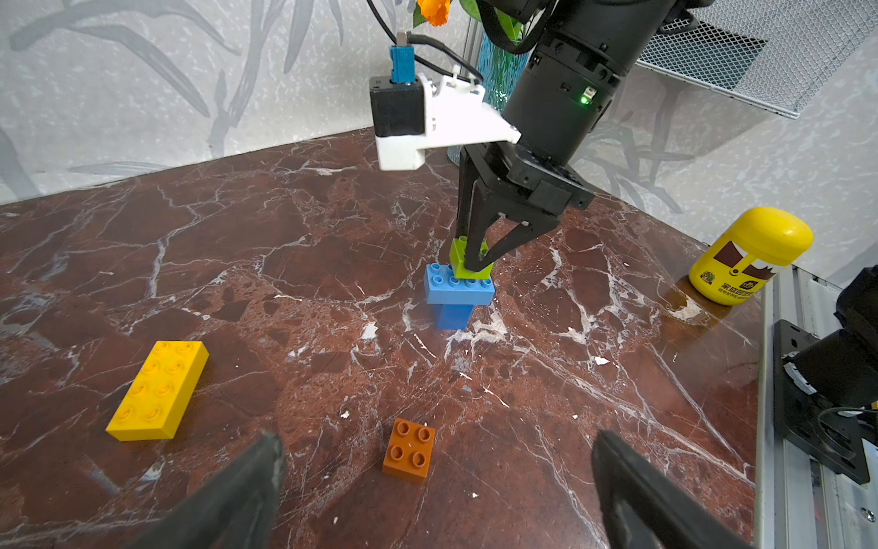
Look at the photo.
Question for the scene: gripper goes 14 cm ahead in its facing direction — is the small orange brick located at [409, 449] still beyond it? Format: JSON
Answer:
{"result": false}
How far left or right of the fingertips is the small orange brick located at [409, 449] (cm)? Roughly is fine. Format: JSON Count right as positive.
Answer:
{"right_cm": -2}
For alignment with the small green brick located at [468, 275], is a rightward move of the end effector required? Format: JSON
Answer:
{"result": true}
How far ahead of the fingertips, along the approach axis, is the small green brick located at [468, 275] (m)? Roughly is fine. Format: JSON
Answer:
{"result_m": 0.18}
